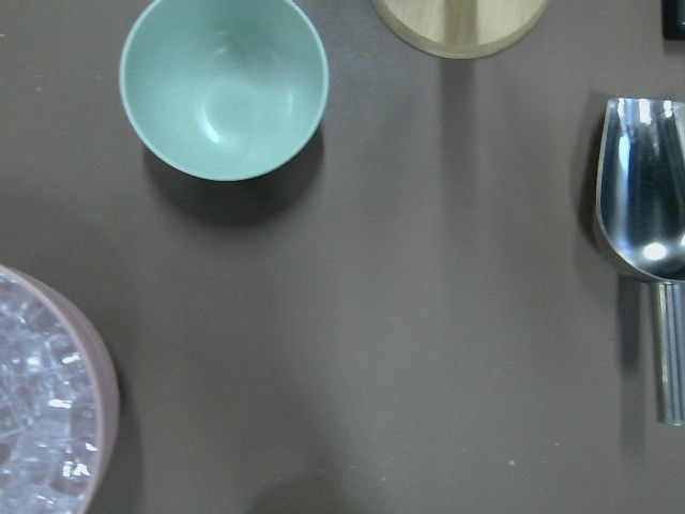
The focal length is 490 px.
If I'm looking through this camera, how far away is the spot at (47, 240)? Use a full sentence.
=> The estimated depth of the spot at (47, 240) from the camera is 370 mm.
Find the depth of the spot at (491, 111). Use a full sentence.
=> The spot at (491, 111) sits 381 mm from the camera.
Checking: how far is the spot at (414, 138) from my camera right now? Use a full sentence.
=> As far as I can tell, the spot at (414, 138) is 379 mm from the camera.
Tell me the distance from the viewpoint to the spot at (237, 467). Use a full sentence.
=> The distance between the lens and the spot at (237, 467) is 367 mm.
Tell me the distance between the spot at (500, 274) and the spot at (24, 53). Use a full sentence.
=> The spot at (24, 53) lies at a distance from the spot at (500, 274) of about 399 mm.
